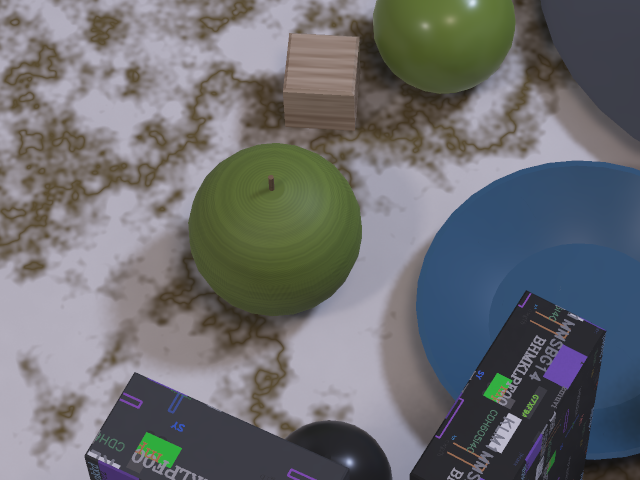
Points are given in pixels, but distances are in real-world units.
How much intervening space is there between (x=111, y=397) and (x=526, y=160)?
237 millimetres

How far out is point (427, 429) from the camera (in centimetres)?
114.6

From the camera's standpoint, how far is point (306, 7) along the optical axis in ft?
4.151

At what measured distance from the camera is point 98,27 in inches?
49.70

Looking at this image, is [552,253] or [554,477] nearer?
[554,477]

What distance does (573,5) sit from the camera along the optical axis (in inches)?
48.94

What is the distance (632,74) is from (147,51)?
0.806ft

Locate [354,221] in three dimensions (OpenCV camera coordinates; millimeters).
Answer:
(16, -9, 1141)

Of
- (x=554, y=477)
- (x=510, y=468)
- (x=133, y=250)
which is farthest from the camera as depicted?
(x=133, y=250)

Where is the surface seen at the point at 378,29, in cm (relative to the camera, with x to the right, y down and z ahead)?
(2.9, -10.3, 120.8)

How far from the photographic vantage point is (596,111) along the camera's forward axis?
4.034 feet

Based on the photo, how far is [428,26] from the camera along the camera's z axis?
3.891 feet

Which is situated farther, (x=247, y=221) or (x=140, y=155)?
(x=140, y=155)

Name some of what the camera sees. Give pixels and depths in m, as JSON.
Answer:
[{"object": "cube", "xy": [321, 81], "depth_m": 1.201}]

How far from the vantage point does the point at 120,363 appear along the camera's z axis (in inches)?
45.94

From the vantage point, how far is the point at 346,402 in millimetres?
1154

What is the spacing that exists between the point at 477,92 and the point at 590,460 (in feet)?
0.682

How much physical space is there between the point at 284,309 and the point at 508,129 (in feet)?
0.538
